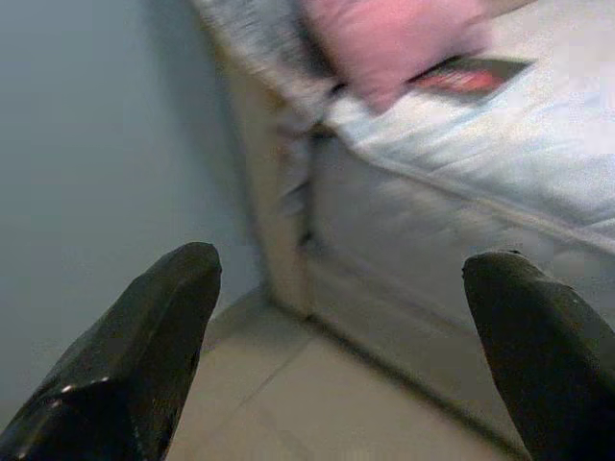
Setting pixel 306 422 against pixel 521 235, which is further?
pixel 306 422

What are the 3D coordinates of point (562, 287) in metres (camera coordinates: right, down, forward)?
(0.049, 0.011, 0.076)

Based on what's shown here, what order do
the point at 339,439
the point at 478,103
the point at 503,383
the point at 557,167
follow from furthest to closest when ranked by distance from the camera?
the point at 339,439
the point at 478,103
the point at 557,167
the point at 503,383

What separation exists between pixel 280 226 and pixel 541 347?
791 mm

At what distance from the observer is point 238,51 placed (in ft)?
1.915

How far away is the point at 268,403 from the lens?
0.852m

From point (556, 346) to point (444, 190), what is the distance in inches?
20.53

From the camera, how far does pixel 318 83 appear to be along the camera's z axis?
68.1 cm

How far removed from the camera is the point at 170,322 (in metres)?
0.070

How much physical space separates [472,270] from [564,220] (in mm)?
447

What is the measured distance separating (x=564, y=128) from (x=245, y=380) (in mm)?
784

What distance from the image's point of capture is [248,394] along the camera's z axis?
2.869ft

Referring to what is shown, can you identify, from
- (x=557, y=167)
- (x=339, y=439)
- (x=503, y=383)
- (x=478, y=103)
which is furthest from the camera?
(x=339, y=439)

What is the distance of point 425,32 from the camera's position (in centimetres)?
65.3

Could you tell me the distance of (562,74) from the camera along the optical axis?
2.129 feet

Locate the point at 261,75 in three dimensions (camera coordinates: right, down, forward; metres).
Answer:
(-0.072, -0.227, 0.565)

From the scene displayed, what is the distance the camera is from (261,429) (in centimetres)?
81.5

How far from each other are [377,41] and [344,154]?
0.180 m

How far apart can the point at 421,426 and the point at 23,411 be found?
0.866 meters

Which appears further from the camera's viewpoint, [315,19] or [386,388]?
[386,388]

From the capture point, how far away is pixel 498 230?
52.3 cm

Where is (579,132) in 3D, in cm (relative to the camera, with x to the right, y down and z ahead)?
(34.1, -12.8, 49.6)

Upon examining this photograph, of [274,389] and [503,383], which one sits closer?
[503,383]
